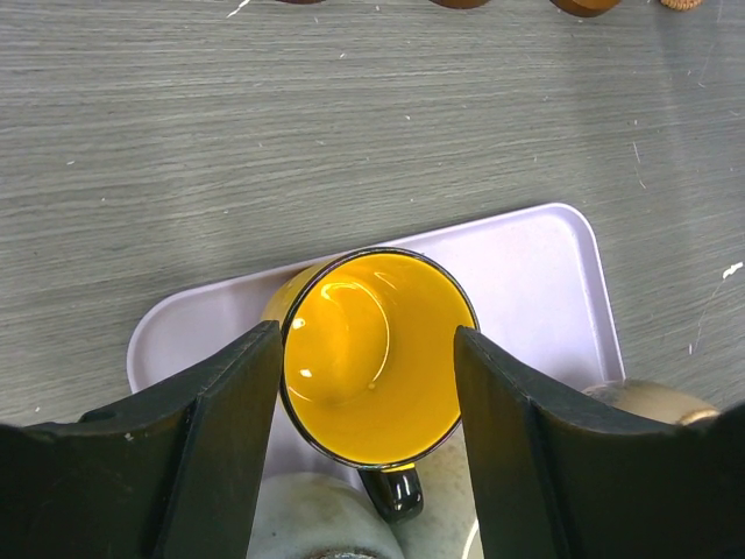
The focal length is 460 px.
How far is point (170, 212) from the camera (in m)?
0.233
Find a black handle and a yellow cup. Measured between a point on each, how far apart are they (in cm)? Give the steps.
Black handle: pixel (394, 492), depth: about 19.7 cm
Yellow cup: pixel (370, 317), depth: about 25.5 cm
Gap in the image plane: about 7.2 cm
Depth gap = 25.5 - 19.7 = 5.8 cm
Straight-line distance = sqrt(gap in the image plane^2 + depth gap^2) = sqrt(7.2^2 + 5.8^2) = 9.2 cm
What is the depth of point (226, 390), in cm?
9.1
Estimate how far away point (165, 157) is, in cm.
23.3
